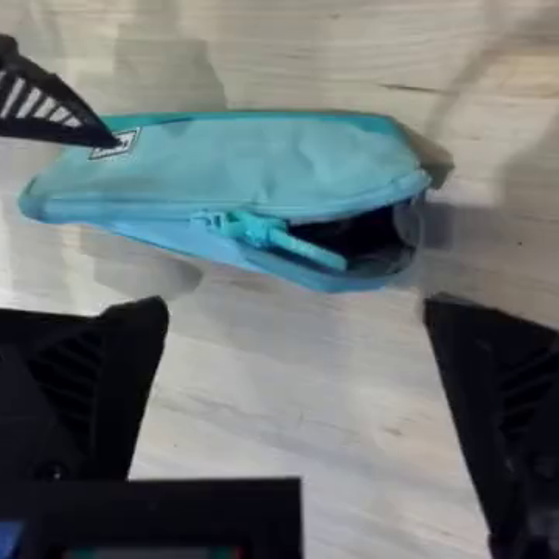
[request] How long is the turquoise bag located at 274,193 physically? Use inches. Leave out the unit.
[reply] 8.2
